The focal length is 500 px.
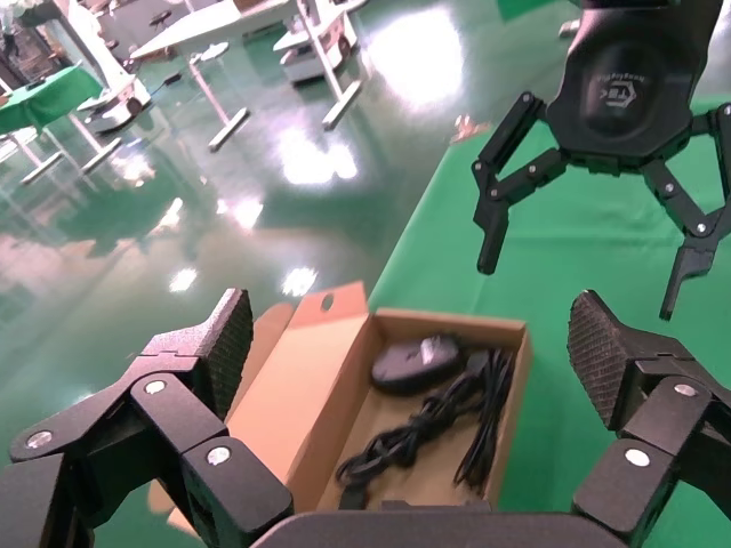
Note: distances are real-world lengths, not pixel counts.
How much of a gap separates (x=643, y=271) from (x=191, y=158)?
10.242 ft

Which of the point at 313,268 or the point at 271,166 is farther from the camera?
the point at 271,166

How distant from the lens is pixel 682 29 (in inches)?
9.44

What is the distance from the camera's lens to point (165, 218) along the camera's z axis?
2730mm

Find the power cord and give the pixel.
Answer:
(408, 427)

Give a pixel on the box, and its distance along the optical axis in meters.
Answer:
(522, 381), 0.477 meters

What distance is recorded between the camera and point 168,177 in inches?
122.28

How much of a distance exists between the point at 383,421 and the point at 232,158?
2705 mm

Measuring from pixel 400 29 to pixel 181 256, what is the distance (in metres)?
2.31

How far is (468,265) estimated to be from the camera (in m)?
0.64

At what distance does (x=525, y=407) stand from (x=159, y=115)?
4310 millimetres

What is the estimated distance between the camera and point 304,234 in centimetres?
212.7

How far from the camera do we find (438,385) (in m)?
0.52

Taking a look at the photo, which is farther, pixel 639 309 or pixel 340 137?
pixel 340 137

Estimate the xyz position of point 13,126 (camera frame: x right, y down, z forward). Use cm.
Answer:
(-242.6, -101.9, 348.1)

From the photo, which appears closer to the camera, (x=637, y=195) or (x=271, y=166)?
(x=637, y=195)

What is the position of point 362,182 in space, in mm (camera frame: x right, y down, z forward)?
(-11, -415, 2256)

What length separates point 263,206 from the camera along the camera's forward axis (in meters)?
2.44

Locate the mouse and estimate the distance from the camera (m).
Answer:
[415, 362], 0.522 m

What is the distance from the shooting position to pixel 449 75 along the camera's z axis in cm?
270.5
